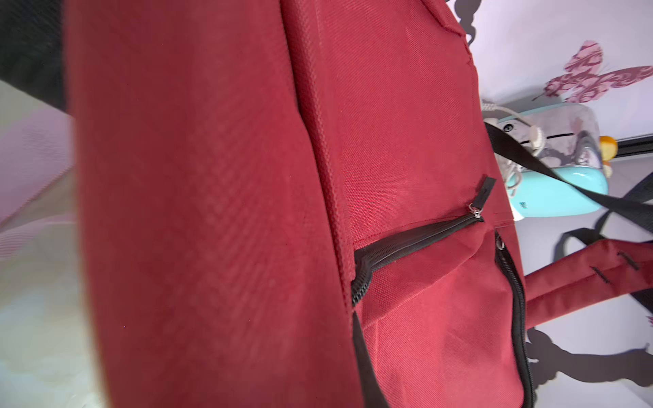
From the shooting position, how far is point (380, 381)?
0.109 m

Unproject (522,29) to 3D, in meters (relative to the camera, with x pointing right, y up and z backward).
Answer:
(0.344, 0.279, -0.401)

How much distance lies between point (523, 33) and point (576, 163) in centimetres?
24.1

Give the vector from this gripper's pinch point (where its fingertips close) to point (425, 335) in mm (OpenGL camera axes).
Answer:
(60, -29, -46)

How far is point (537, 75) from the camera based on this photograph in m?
0.470

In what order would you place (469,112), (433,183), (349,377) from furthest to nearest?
1. (469,112)
2. (433,183)
3. (349,377)

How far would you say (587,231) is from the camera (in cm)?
60.1

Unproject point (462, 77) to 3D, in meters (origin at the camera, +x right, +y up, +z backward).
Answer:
(0.157, 0.132, -0.266)

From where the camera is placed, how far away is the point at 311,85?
0.073m

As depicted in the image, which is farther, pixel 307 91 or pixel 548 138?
pixel 548 138

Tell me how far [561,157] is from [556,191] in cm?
7.0

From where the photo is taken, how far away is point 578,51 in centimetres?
41.4

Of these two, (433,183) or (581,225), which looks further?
(581,225)

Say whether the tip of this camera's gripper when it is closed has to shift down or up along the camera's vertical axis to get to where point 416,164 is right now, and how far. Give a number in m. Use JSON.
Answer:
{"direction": "up", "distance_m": 0.073}

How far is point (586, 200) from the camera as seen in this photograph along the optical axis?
1.536ft

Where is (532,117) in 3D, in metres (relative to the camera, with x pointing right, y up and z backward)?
(0.432, 0.159, -0.481)

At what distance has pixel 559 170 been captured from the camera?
42.5 centimetres

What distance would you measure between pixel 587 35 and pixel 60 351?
72.0 cm

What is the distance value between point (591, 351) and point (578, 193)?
1.252ft

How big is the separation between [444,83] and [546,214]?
0.549m

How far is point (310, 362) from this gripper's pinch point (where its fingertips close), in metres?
0.035

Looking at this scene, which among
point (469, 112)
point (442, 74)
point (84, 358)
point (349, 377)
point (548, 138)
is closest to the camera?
point (349, 377)

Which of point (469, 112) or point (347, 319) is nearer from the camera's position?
point (347, 319)

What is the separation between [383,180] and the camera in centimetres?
13.0

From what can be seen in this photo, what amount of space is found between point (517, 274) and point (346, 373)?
0.887 ft

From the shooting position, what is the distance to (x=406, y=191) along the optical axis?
146mm

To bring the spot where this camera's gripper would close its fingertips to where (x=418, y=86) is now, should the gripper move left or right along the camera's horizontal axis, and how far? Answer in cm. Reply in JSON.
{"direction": "right", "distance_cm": 7.4}
